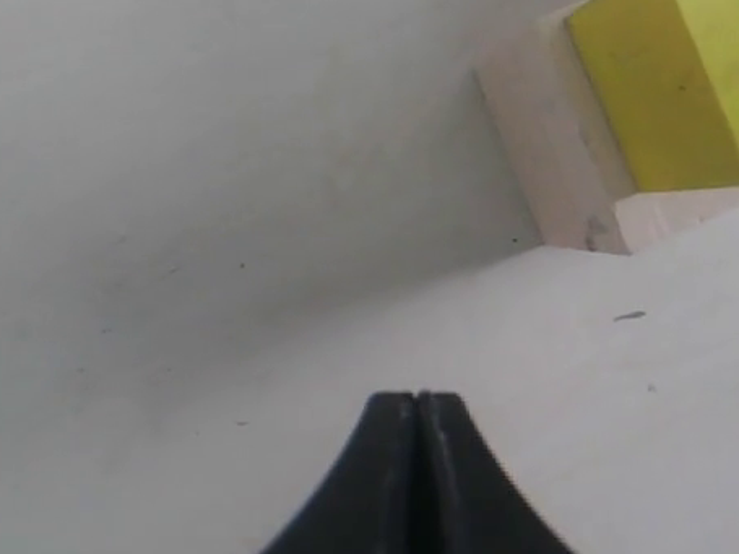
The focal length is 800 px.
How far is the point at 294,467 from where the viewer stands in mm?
319

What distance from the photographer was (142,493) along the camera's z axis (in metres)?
0.31

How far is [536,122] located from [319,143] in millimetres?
86

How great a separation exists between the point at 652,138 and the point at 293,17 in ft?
0.50

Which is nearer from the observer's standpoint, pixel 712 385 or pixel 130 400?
pixel 130 400

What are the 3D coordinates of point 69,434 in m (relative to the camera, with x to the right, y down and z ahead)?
(-0.110, 0.058, 0.307)

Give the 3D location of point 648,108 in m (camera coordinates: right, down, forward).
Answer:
(0.076, -0.046, 0.212)

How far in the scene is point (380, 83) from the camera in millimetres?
310

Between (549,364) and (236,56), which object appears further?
(549,364)

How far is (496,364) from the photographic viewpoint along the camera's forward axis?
0.33 metres

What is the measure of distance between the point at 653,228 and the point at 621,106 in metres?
0.04

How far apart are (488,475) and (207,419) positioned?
0.774ft

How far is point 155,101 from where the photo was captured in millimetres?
301

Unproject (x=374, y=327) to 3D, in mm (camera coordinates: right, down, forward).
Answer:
(2, 20, 318)

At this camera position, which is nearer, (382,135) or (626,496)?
(382,135)

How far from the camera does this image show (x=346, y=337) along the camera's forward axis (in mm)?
317

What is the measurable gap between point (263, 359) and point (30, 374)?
84 millimetres

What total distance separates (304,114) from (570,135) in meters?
0.11

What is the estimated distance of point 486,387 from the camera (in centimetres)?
32.6

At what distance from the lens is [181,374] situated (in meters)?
0.31

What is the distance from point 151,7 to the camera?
0.30 metres
